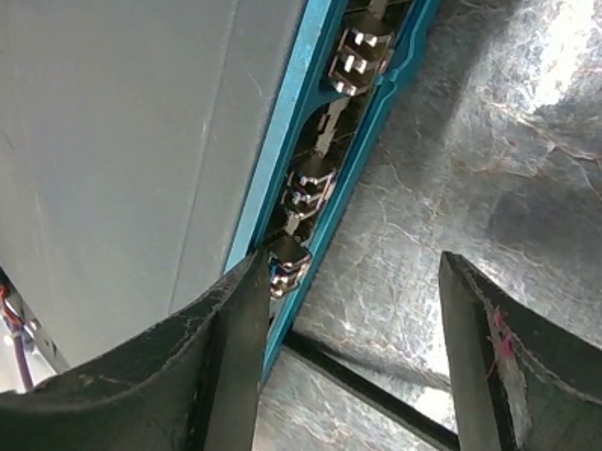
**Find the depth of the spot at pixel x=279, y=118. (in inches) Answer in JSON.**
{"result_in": 4.7}

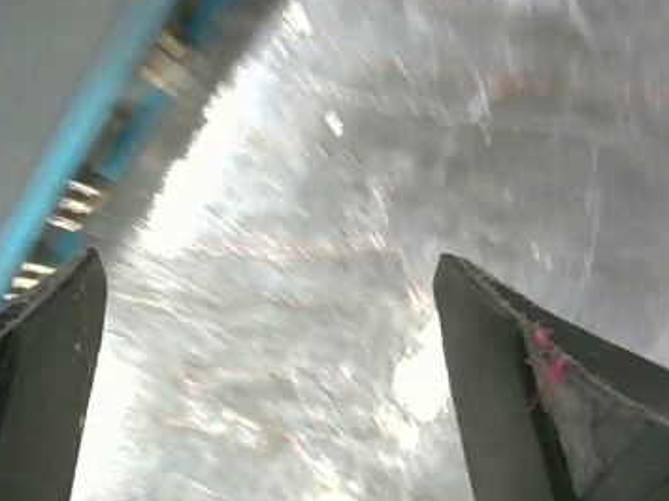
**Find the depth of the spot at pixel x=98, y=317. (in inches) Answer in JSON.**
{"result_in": 5.7}

